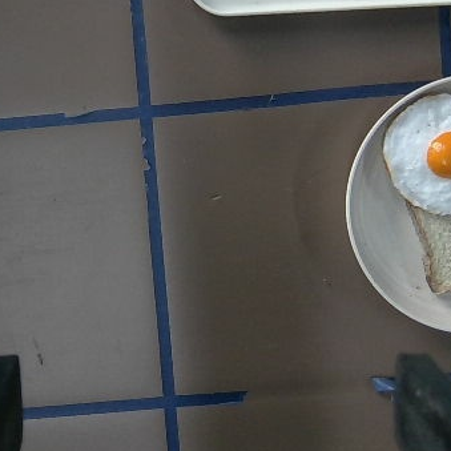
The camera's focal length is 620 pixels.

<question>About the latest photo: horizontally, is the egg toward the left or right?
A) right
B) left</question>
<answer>A</answer>
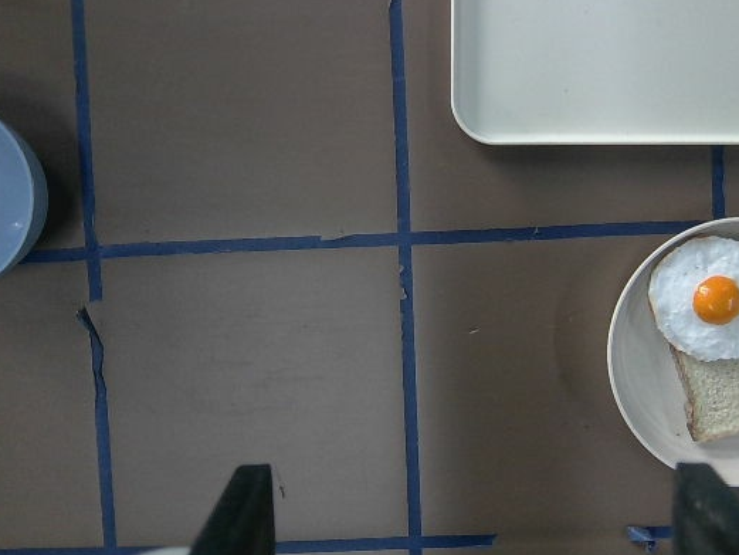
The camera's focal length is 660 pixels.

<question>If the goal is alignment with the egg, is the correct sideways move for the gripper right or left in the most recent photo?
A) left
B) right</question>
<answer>B</answer>
